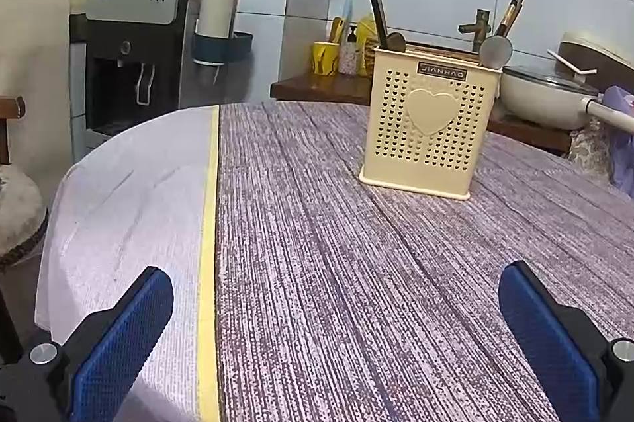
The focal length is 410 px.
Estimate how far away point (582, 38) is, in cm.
104.0
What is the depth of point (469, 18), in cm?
130.3
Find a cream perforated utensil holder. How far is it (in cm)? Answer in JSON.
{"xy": [432, 103], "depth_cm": 42.7}
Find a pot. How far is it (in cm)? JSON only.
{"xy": [546, 100], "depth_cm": 88.6}
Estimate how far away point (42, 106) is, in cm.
82.8
